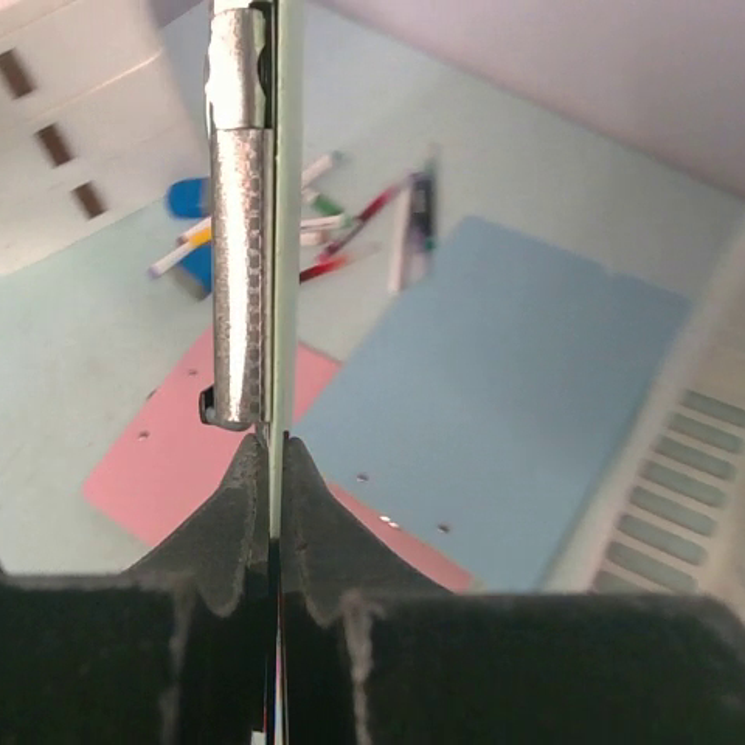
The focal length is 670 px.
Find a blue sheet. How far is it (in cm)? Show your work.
Location: (475, 410)
Edges: (379, 324), (610, 457)
Span in pixels = √((610 − 379)² + (457 − 324)²) = 267 px
True span ≈ 21.8 cm
Distance = focal length × true span / span in pixels = 670 × 21.8 / 267 = 54.7 cm
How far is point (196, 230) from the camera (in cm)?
69.8
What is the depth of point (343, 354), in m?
0.604
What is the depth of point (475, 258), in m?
0.627
